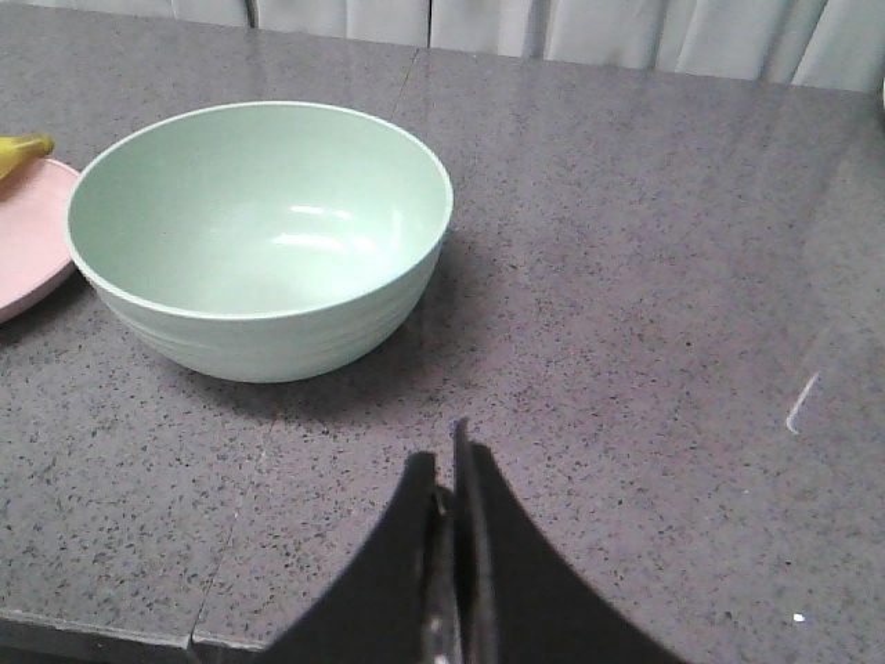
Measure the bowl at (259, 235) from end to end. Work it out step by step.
Actual span ≈ 17.5 cm
Opposite edges: (67, 241), (441, 241)
Span in pixels = 441 − 67 = 374 px
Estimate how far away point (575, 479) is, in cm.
35.4
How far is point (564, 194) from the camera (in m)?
0.55
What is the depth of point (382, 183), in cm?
43.7
